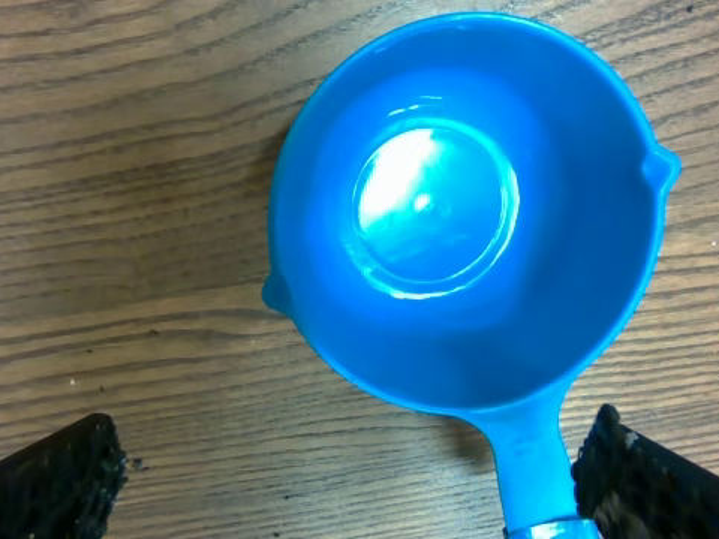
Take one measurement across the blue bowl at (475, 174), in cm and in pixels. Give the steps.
Real size ≈ 8.4 cm
Edges: (272, 197), (633, 312)
Size in the image = √((633 - 272)² + (312 - 197)²) = 379 px
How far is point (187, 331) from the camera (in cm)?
15.5
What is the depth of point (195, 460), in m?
0.166
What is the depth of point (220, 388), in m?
0.160
